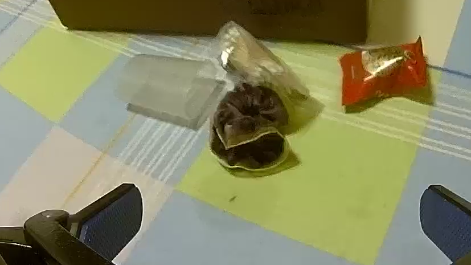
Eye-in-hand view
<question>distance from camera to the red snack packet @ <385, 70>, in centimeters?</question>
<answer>31.2 cm</answer>
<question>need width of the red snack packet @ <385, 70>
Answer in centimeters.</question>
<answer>3.8 cm</answer>
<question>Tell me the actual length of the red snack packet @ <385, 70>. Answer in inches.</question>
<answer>2.6 in</answer>
